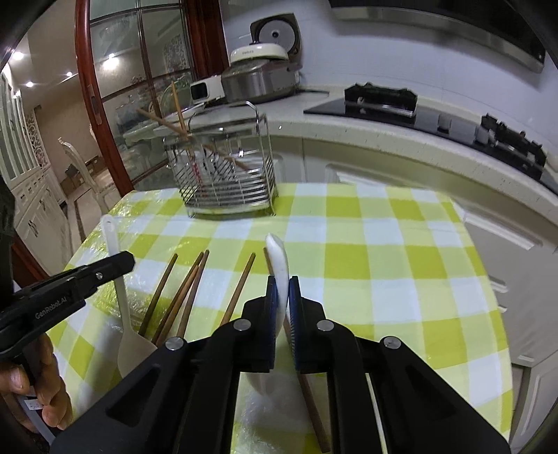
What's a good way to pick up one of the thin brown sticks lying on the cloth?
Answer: Pinch it gently near its middle.
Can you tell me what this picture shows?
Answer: Black gripper arms reach over a kitchen table with a green, yellow and white checked cloth, where thin sticks and white utensils lie near a wire rack, with a counter and gas hob behind.
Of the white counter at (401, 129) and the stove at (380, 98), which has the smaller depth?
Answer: The white counter
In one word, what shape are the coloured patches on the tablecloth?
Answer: Squares
